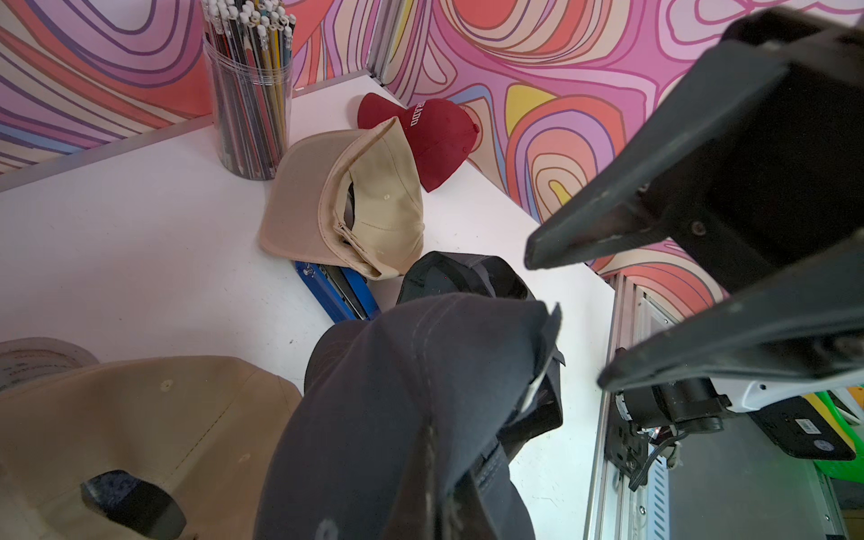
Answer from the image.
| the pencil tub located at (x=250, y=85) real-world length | 0.17m |
